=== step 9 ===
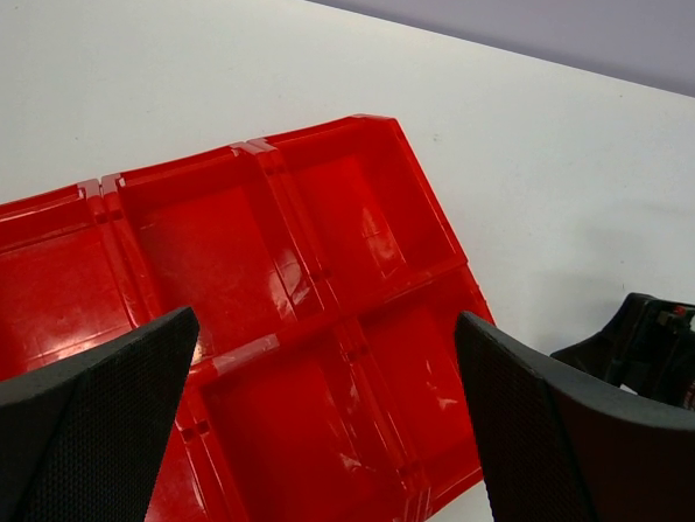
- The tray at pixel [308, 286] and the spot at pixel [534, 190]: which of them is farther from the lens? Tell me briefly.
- The spot at pixel [534, 190] is the more distant one.
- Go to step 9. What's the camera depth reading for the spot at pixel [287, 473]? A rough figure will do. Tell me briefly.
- 36 centimeters, roughly.
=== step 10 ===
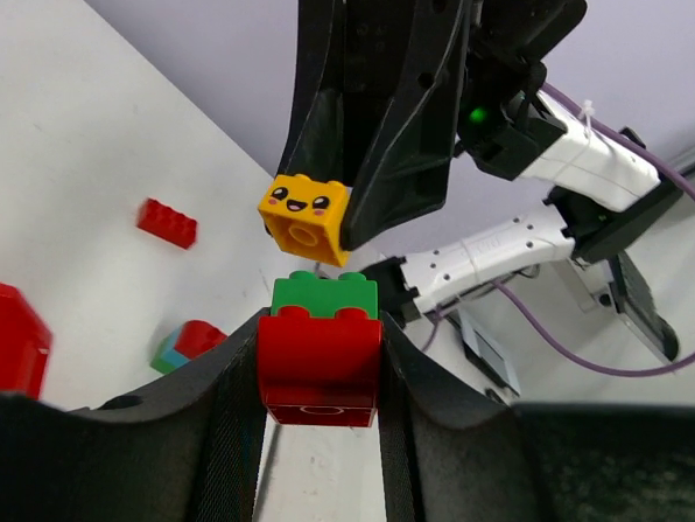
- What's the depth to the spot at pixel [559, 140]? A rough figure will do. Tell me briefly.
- The spot at pixel [559, 140] sits about 38 centimeters away.
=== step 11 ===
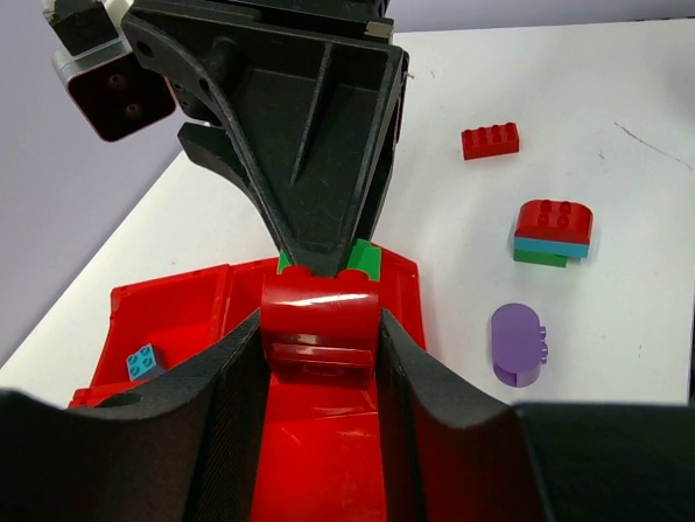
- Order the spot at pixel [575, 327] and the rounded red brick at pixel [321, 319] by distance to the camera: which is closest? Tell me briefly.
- The closer one is the rounded red brick at pixel [321, 319].
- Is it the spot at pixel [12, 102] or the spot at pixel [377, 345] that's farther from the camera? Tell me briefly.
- The spot at pixel [12, 102] is further away.
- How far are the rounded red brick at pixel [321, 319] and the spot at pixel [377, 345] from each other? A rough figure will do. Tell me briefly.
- About 2 centimeters.
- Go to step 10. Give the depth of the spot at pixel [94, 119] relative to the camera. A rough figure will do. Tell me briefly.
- Close to 52 centimeters.
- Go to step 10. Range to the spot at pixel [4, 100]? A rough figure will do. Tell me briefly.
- I'd say 44 centimeters.
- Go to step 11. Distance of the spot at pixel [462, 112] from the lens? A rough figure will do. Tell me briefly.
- The camera is 61 centimeters from the spot at pixel [462, 112].
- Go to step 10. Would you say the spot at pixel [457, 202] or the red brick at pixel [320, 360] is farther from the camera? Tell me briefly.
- That's the spot at pixel [457, 202].
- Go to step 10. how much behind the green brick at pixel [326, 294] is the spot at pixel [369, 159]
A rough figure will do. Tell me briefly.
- 5 centimeters, approximately.
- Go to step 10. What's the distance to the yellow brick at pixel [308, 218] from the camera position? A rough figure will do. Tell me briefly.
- It's about 17 centimeters away.
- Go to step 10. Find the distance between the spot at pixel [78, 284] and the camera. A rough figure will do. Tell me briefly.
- 40 centimeters, roughly.
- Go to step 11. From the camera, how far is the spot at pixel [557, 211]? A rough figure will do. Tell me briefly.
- Around 40 centimeters.
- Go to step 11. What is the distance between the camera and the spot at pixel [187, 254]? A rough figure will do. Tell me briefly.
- I'd say 59 centimeters.
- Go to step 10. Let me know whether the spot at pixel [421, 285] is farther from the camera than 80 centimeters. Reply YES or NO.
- NO
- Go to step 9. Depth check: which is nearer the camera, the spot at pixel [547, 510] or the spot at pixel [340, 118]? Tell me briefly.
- Closer: the spot at pixel [547, 510]
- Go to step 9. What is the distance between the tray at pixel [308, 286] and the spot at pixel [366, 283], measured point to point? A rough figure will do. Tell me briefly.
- Close to 10 centimeters.
